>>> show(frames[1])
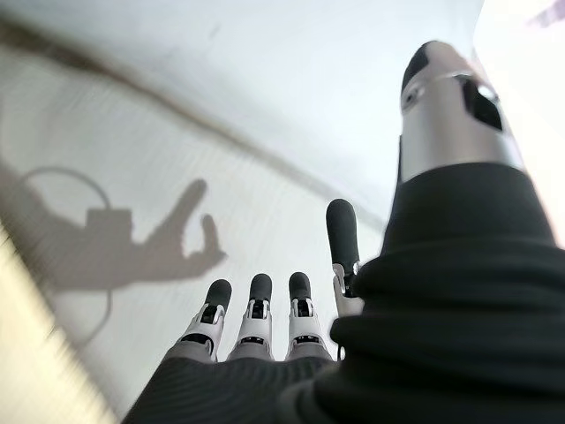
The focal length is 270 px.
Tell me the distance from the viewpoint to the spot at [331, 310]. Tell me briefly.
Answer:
Roughly 32.1 cm from the viewpoint.
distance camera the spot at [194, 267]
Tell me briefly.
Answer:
Estimated at 32.4 cm.
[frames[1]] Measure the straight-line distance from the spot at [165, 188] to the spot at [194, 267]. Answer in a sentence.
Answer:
The distance is about 9.8 cm.
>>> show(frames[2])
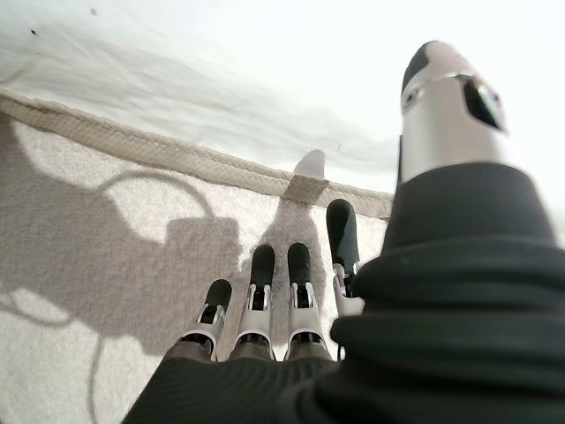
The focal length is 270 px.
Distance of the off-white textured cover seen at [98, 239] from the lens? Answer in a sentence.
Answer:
I'd estimate 20.7 cm.
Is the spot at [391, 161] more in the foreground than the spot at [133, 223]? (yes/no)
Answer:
yes
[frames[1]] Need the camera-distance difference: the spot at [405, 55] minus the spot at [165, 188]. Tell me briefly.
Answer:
Around 7.9 cm, I think.
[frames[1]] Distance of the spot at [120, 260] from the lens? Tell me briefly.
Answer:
About 31.9 cm.
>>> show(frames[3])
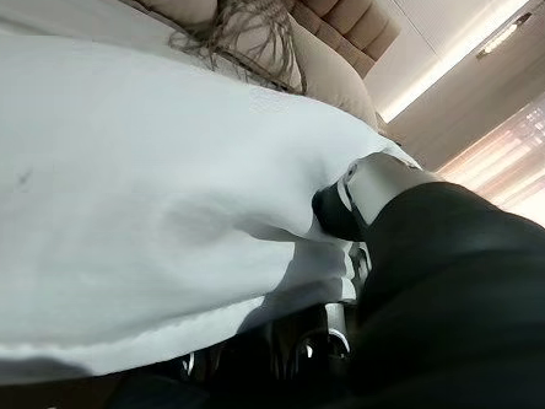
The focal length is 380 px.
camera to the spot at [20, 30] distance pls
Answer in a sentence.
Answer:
It's about 63.3 cm away.
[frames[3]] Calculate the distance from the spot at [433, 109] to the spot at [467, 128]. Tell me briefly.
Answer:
About 28.2 cm apart.
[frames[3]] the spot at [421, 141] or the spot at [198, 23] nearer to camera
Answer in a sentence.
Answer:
The spot at [198, 23] is closer to the camera.
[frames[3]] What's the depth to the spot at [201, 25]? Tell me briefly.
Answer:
Estimated at 108.7 cm.
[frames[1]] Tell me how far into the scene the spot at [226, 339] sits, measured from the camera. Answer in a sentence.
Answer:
It's 32.7 cm away.
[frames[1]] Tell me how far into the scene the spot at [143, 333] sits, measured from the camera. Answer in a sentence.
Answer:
It's 32.1 cm away.
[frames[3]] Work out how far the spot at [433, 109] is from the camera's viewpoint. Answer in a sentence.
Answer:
It's roughly 279.5 cm from the lens.
